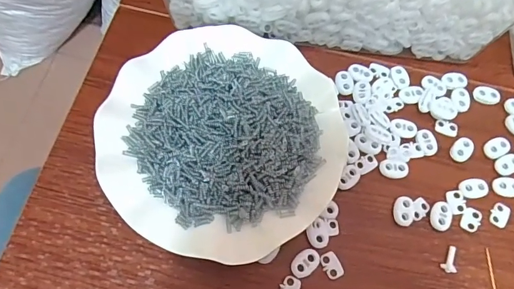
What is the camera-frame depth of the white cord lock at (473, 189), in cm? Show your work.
Opposite edges: (458, 188), (488, 188)
Physical size across the line of sight ≈ 2.4 cm
Size in the image = 488 - 458 = 30 px
Focal length ≈ 400 px
Depth = focal length · physical size / size in the image = 400 · 2.4 / 30 = 32.0 cm
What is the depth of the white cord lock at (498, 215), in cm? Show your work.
Opposite edges: (504, 204), (494, 225)
Physical size across the line of sight ≈ 1.8 cm
Size in the image = √((504 - 494)² + (225 - 204)²) = 23 px
Depth = focal length · physical size / size in the image = 400 · 1.8 / 23 = 31.3 cm
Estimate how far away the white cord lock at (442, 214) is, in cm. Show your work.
Opposite edges: (441, 201), (441, 231)
Physical size across the line of sight ≈ 2.3 cm
Size in the image = 231 - 201 = 30 px
Depth = focal length · physical size / size in the image = 400 · 2.3 / 30 = 30.7 cm
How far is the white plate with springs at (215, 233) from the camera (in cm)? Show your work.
Opposite edges: (95, 144), (349, 146)
Physical size across the line of sight ≈ 19.9 cm
Size in the image = √((349 - 95)² + (146 - 144)²) = 254 px
Depth = focal length · physical size / size in the image = 400 · 19.9 / 254 = 31.3 cm
